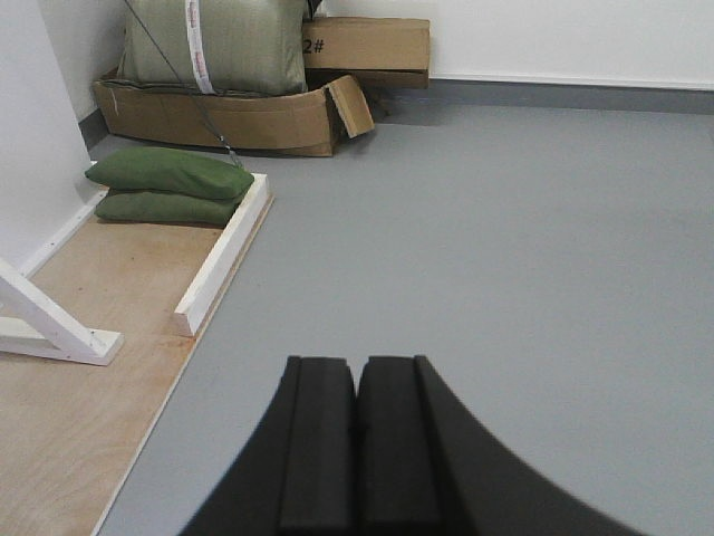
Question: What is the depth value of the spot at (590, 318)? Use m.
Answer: It's 1.37 metres away.

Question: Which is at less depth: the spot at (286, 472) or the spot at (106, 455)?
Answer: The spot at (286, 472) is the nearer one.

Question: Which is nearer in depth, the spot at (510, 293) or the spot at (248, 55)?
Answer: The spot at (510, 293) sits closer.

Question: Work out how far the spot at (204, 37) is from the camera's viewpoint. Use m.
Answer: Roughly 1.84 metres from the viewpoint.

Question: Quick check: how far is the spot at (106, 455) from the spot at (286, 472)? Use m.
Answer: Estimated: 1.16 metres.

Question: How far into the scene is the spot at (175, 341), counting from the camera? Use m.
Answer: Roughly 1.32 metres.

